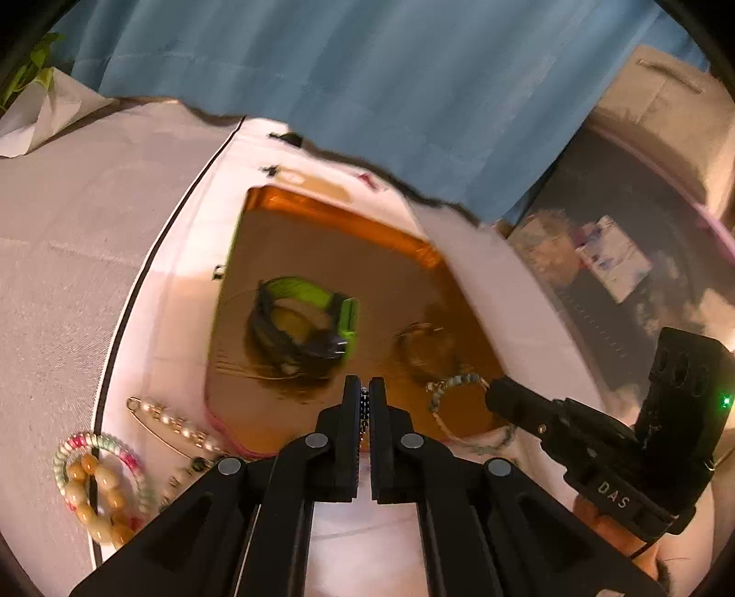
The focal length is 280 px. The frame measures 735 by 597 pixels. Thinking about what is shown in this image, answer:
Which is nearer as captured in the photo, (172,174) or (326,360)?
(326,360)

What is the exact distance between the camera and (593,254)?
445 millimetres

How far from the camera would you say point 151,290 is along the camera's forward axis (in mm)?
149

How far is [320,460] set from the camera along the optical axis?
0.249 ft

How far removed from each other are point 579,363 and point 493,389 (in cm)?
43.8

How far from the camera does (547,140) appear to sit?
0.425 metres

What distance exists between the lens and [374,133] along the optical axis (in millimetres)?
408

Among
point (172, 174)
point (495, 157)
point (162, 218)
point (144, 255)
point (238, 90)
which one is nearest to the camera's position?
point (144, 255)

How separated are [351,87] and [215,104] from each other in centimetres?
22.0

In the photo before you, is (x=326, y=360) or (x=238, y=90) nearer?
(x=326, y=360)

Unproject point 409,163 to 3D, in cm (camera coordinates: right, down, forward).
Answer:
(7.8, -26.1, 44.8)

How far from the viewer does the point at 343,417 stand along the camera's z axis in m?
0.094

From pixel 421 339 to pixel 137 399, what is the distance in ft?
0.736

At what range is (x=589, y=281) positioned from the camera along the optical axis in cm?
45.3

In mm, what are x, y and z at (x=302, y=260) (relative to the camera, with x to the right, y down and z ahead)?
(-55, -45, 245)

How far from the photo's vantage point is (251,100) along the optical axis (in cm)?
35.2

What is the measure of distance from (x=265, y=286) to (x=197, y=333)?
0.053 m
